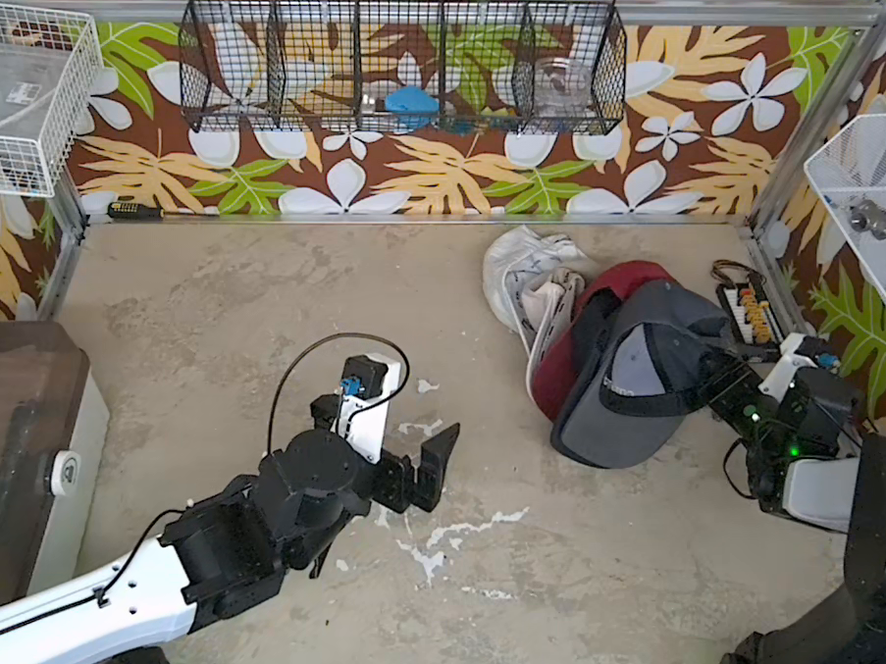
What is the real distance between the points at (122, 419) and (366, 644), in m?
0.445
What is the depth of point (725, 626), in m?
0.828
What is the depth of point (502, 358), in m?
1.065
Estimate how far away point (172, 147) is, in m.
1.163
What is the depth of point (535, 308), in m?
1.010
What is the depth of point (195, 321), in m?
1.104
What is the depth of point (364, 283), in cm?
115.2
